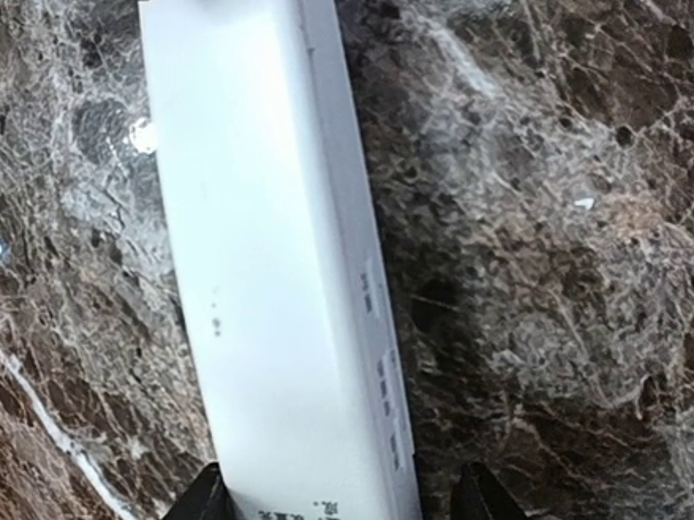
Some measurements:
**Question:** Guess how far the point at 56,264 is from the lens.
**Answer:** 12.2 cm

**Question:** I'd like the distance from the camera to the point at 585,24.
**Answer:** 8.3 cm

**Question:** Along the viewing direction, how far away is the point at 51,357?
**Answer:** 12.7 cm

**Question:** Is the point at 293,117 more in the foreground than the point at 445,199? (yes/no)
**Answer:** yes

